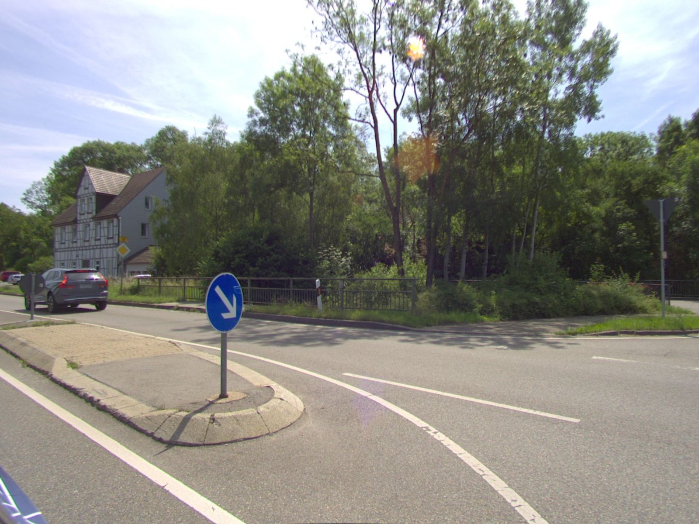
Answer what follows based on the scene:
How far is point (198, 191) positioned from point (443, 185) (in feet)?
67.5

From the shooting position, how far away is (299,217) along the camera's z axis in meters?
34.4

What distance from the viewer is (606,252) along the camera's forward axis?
30.5 m

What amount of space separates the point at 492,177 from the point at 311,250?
10453mm

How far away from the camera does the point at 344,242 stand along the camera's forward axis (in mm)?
31185

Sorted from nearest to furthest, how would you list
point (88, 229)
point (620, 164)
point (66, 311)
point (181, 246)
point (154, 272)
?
point (66, 311) → point (181, 246) → point (620, 164) → point (154, 272) → point (88, 229)

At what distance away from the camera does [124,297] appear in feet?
52.2

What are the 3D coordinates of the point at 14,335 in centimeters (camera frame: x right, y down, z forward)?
(-710, 150, 911)

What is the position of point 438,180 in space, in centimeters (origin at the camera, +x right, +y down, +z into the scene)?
(401, -357, 1972)

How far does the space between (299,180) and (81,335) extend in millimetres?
16913

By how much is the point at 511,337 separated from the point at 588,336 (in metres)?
1.80

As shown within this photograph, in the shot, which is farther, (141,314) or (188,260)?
(188,260)

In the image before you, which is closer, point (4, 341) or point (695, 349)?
point (695, 349)

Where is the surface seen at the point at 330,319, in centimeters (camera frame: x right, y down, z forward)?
(-52, 154, 1193)

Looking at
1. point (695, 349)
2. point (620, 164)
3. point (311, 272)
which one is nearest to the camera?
point (695, 349)

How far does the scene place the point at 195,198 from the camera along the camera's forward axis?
32.4 metres

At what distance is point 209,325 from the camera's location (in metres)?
12.5

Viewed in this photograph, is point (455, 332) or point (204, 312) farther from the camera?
point (204, 312)

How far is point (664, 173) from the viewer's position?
3209 centimetres

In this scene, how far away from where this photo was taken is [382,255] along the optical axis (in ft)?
109

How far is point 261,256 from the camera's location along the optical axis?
71.4 feet

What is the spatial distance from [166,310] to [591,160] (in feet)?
59.7

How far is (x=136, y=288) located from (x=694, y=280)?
118 ft
